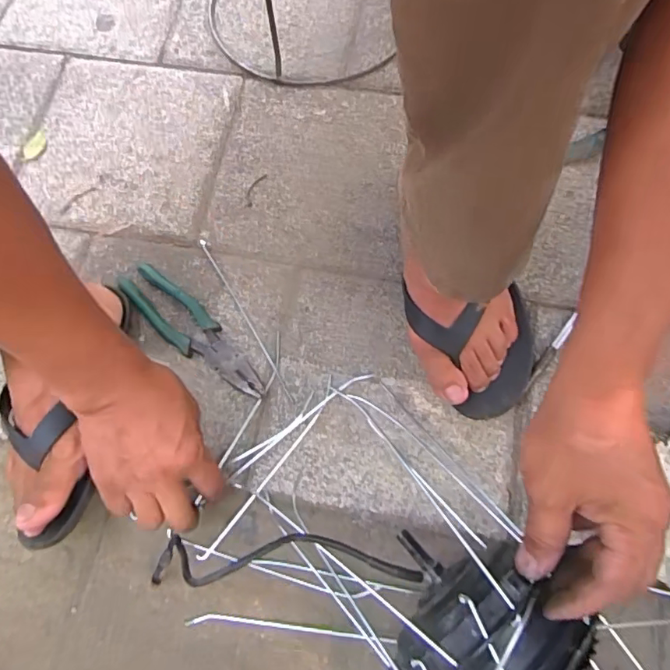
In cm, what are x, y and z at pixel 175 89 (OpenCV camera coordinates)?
(-20.5, -31.5, 68.4)

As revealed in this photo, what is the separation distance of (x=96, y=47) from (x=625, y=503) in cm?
80.2

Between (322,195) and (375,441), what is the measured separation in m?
0.292

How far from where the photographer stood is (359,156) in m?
0.638

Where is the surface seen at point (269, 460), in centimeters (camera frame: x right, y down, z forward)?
(-6.4, 12.3, 52.3)

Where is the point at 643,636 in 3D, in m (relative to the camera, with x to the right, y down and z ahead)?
(0.263, 0.257, 0.455)

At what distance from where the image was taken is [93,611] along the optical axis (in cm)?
48.5

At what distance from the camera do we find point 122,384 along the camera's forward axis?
40.3 cm

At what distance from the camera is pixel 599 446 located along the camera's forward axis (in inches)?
11.92

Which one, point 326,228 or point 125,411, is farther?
point 326,228

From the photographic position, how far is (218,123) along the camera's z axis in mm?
665

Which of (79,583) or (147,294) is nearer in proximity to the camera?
(79,583)

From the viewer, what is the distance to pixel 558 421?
0.319 meters

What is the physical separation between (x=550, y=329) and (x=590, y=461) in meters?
0.271

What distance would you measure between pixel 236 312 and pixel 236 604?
0.287 m

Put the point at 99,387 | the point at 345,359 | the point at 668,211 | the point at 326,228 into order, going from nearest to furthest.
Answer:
the point at 668,211 < the point at 99,387 < the point at 345,359 < the point at 326,228

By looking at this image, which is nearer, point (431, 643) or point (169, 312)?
point (431, 643)

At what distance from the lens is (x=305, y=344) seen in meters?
0.564

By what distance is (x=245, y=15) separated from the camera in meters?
0.718

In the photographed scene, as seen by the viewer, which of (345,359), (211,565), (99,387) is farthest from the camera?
(345,359)

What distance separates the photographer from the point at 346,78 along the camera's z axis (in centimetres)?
67.6

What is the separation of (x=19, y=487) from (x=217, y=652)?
0.747ft

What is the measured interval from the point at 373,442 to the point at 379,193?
0.286 metres
